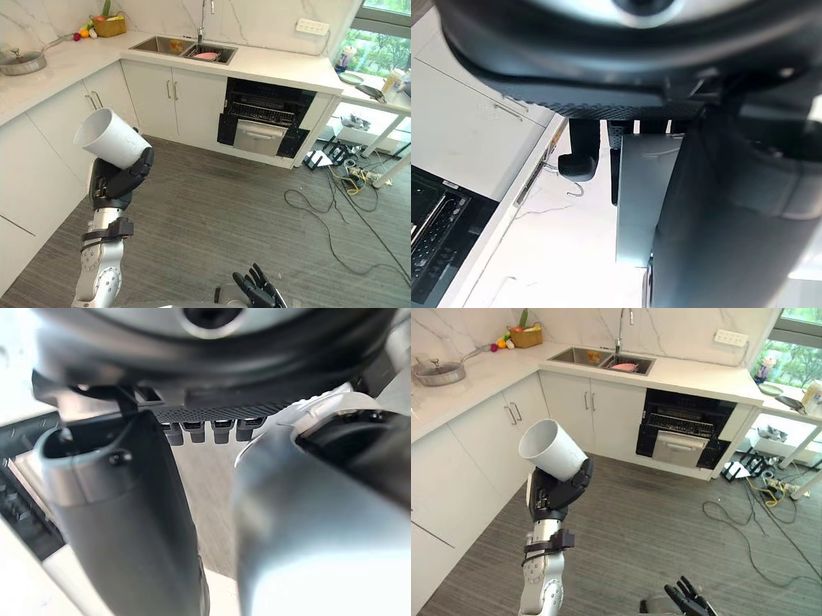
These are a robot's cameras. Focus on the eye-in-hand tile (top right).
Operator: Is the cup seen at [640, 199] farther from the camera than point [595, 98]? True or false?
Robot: True
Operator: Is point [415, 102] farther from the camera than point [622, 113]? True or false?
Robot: True
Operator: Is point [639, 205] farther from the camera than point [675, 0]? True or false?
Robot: True
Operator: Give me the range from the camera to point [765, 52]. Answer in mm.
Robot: 42 mm
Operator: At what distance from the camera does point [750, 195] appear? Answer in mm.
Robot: 42 mm
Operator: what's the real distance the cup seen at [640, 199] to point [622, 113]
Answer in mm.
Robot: 44 mm
